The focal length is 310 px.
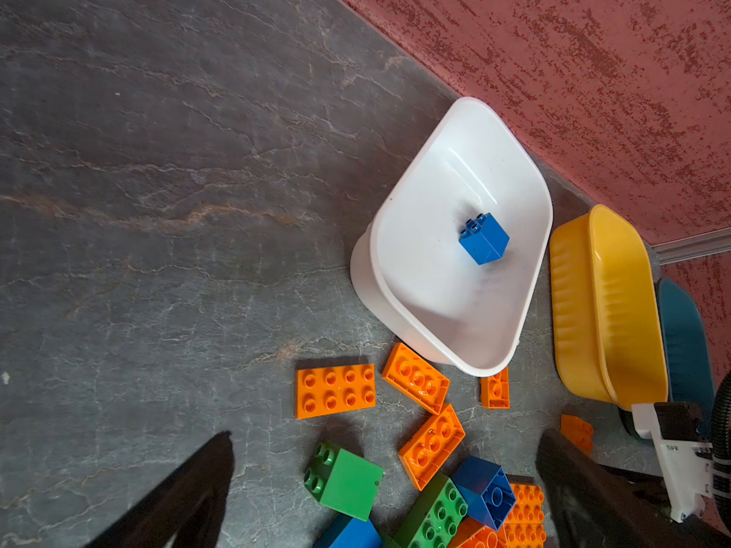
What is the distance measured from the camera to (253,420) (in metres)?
0.221

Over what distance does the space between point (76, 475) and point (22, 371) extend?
6.0cm

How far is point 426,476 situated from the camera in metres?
0.260

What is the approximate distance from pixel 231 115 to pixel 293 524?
29.1cm

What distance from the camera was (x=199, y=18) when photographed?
0.861 ft

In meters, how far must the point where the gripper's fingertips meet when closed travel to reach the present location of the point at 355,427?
0.171

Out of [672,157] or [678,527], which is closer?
[678,527]

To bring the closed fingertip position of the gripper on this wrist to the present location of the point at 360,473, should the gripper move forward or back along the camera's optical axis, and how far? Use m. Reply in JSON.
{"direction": "forward", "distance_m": 0.120}

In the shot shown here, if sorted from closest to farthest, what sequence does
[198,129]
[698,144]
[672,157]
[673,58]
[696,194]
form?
[198,129] < [673,58] < [698,144] < [672,157] < [696,194]

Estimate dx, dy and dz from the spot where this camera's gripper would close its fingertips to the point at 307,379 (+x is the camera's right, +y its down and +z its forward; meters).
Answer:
(-0.048, 0.022, 0.138)

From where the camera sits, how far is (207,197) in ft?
0.777

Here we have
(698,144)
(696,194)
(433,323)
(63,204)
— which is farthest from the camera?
(696,194)

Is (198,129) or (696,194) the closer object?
(198,129)

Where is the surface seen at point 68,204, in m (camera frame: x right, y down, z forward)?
(-0.179, -0.039, 0.200)

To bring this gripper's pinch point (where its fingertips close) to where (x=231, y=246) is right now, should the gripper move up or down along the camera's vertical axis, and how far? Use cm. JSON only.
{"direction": "up", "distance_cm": 6.9}

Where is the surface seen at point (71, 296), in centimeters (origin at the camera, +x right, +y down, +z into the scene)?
(-17.0, 1.2, 19.2)

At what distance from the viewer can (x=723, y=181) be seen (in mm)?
465

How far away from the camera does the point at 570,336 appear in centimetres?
36.4

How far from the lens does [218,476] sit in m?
0.090

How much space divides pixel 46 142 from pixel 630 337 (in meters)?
0.646

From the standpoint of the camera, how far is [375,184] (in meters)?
0.310

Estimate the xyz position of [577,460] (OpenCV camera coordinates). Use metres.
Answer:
(0.054, 0.044, 0.075)

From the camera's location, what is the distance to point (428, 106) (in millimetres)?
372

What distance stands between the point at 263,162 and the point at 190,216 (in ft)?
0.233

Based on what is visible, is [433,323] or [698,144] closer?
[433,323]

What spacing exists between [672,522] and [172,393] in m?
0.413

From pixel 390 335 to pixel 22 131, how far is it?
0.277 meters
